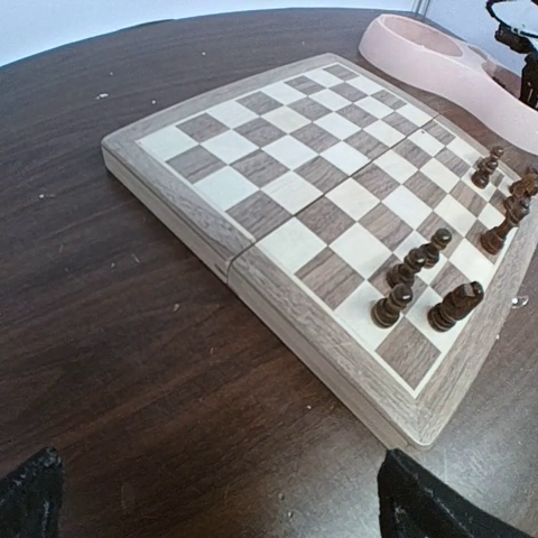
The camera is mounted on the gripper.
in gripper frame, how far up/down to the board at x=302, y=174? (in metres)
The gripper should go 0.051 metres up.
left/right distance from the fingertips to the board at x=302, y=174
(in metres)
Should be 0.053 metres to the right.
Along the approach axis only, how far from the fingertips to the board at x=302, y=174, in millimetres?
Approximately 189 millimetres.
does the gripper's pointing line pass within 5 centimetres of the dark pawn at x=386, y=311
No
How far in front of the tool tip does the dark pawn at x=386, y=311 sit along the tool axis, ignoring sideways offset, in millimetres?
The dark pawn at x=386, y=311 is 98 millimetres ahead.
